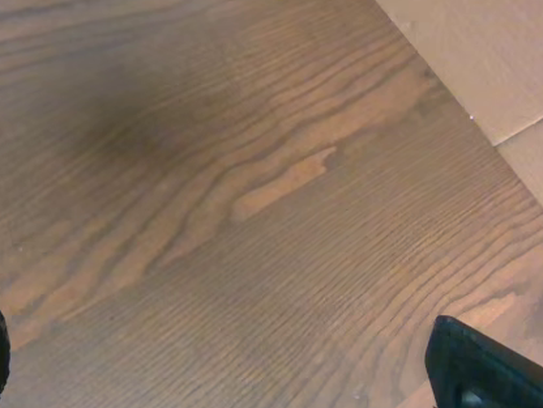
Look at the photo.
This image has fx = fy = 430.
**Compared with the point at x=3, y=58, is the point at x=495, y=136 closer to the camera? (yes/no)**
No

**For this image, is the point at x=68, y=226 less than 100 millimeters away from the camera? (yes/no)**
No

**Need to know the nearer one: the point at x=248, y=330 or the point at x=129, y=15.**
The point at x=248, y=330

